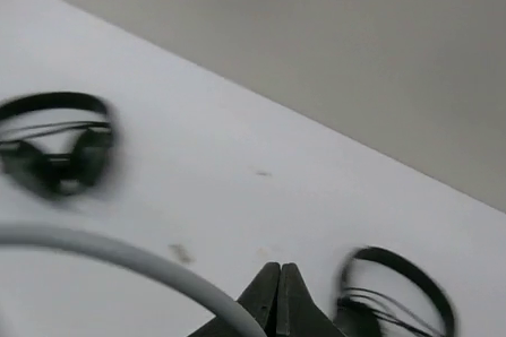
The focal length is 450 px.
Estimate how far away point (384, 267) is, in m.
0.571
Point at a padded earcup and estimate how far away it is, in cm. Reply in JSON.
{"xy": [92, 145], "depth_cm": 49.7}
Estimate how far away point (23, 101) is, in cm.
56.1
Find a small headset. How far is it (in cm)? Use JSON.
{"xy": [52, 176], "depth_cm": 48.6}
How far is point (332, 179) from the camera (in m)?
0.640
